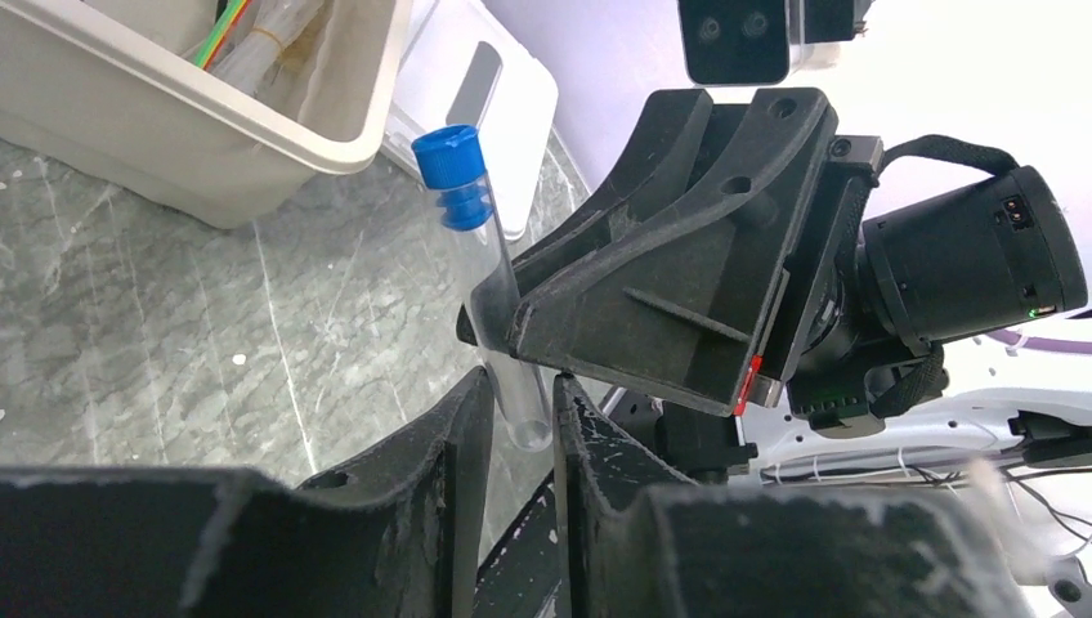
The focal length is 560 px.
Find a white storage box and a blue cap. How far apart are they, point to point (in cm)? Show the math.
White storage box: at (111, 106), depth ≈ 25.0 cm
Blue cap: at (444, 148), depth ≈ 10.2 cm
Difference across the image ≈ 19.0 cm
Depth difference = 25.0 − 10.2 = 14.8 cm
Distance = √(difference across the image² + depth difference²) = √(19.0² + 14.8²) = 24.1 cm
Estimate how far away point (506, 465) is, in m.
0.474
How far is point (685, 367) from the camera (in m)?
0.163
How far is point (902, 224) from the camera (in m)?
0.216
